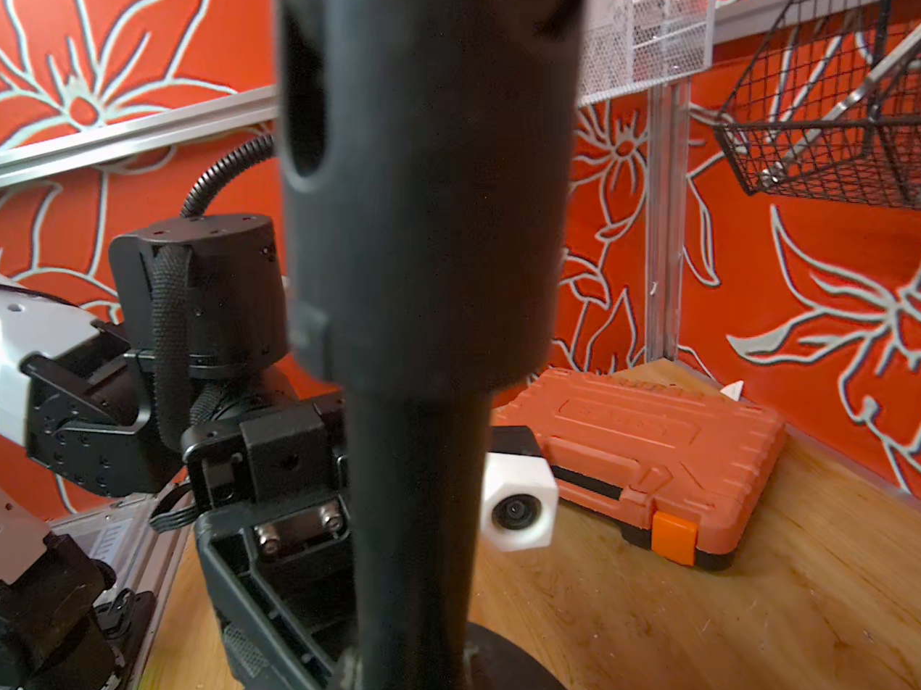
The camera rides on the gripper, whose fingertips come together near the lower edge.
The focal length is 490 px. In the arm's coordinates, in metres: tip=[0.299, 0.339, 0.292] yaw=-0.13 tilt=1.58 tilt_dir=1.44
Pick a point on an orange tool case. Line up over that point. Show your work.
Orange tool case: at (661, 456)
Where the gripper would land: below the image
Error right in the image: about 0.206 m
Error up in the image: about 0.338 m
Image right, in the arm's axes = (cos(yaw), sin(yaw)) = (cos(-0.13), sin(-0.13)) = (0.992, -0.130)
Image up, in the arm's axes = (-sin(yaw), cos(yaw)) = (0.130, 0.992)
Move = error right * image right + error up * image up = 0.206 * (0.992, -0.130) + 0.338 * (0.130, 0.992) = (0.248, 0.309) m
Goal = tip + move = (0.299, 0.339) + (0.248, 0.309) = (0.547, 0.648) m
Distance to move = sqrt(0.248^2 + 0.309^2) = 0.396 m
Already lined up (within 0.02 m)? 0.396 >= 0.02, so no
